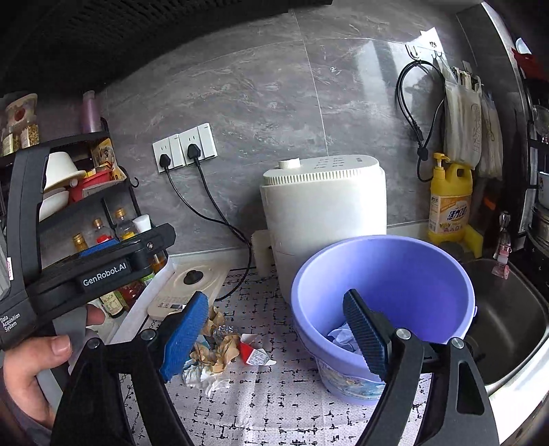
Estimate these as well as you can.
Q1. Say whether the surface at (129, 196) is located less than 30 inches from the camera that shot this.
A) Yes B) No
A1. A)

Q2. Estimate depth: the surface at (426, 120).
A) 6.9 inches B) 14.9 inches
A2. B)

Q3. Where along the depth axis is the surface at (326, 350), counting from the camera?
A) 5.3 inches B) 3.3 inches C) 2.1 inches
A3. A)

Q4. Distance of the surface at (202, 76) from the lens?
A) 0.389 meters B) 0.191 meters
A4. A)

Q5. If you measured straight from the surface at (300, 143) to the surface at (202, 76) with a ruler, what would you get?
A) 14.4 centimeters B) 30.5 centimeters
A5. B)

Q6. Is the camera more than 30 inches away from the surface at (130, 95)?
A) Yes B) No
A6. B)

